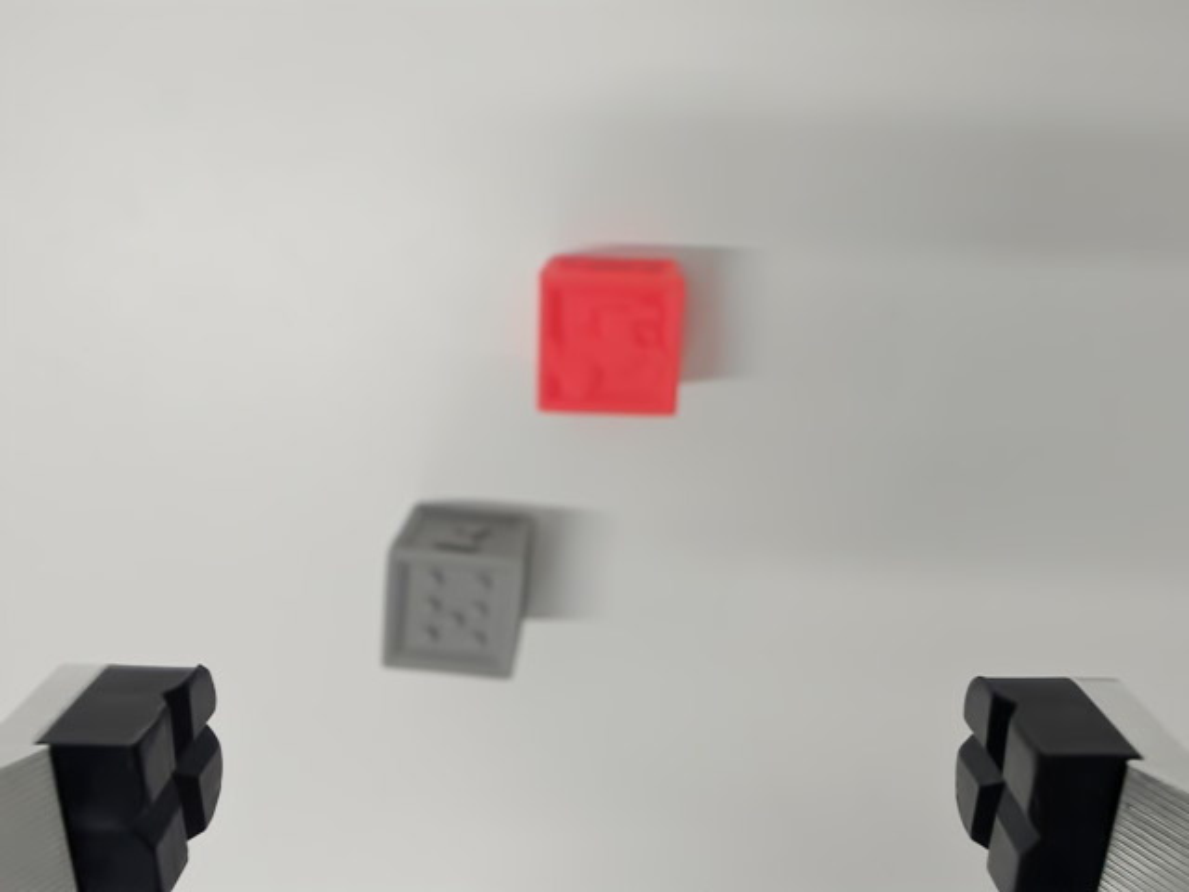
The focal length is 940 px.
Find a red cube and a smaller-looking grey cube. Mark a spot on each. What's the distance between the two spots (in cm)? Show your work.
Red cube: at (614, 311), depth ≈ 35.4 cm
Smaller-looking grey cube: at (459, 558), depth ≈ 37.9 cm
Gap across the image ≈ 11.4 cm
Depth gap = 37.9 − 35.4 = 2.5 cm
Straight-line distance = √(gap across the image² + depth gap²) = √(11.4² + 2.5²) = 11.7 cm
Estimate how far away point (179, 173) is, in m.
0.390
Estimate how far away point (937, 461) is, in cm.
41.9
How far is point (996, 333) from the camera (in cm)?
40.4
